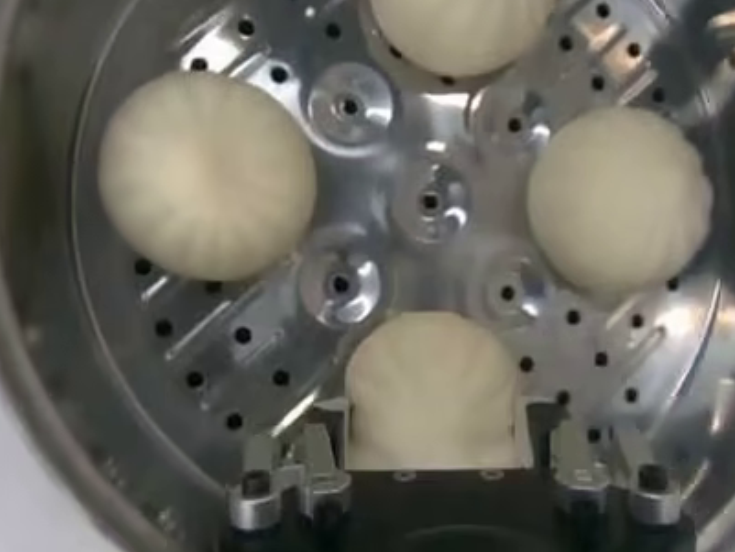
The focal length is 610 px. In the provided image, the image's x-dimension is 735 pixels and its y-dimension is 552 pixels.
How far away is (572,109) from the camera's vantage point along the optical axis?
25.3 centimetres

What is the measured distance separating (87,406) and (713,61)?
276mm

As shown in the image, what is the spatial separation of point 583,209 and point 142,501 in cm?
17.6

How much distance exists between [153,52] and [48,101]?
1.88 inches

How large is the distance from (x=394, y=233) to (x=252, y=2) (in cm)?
11.1

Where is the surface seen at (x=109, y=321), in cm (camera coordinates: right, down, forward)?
(-9.6, 1.7, 23.2)

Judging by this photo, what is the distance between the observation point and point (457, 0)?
22.0cm

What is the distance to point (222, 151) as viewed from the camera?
202mm

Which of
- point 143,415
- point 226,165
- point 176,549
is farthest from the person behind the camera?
point 143,415

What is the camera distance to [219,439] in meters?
0.235

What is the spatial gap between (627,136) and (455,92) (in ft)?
0.241

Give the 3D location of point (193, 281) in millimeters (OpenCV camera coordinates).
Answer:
(-68, 2, 242)

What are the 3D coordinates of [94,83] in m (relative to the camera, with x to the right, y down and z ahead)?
(-0.103, -0.073, 0.234)

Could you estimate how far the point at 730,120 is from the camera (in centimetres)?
24.6

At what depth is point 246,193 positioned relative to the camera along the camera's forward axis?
206 mm

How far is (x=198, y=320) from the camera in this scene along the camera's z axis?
241 millimetres

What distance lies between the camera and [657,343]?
0.826 ft

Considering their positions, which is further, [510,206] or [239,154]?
[510,206]

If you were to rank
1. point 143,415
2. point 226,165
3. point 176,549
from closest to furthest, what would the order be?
point 176,549 < point 226,165 < point 143,415

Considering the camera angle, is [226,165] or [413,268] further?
[413,268]

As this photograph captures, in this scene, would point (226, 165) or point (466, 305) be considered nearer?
point (226, 165)

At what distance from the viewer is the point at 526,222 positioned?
0.251m

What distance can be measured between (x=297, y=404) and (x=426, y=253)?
7.9 cm
